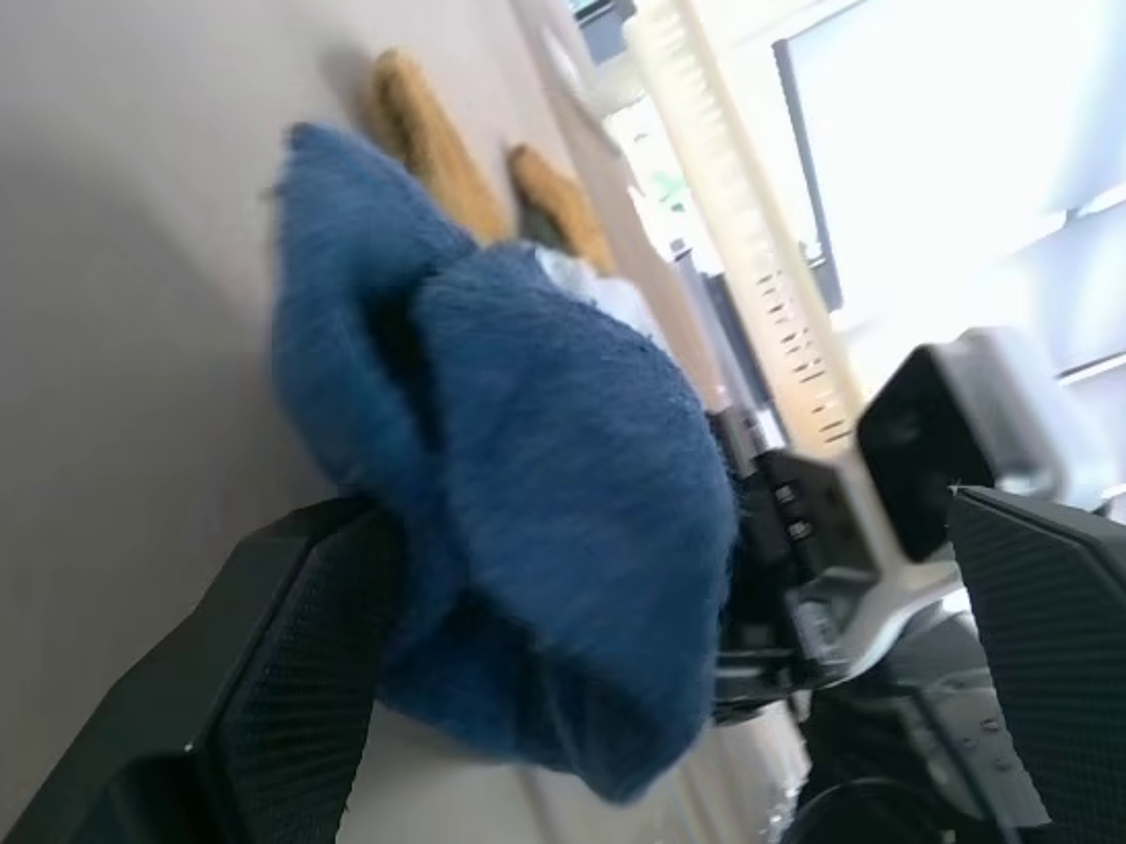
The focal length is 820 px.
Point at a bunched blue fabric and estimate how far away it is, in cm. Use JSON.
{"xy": [540, 513], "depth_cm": 8.8}
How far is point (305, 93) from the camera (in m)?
0.184
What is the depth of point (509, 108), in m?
0.355
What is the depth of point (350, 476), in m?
0.092
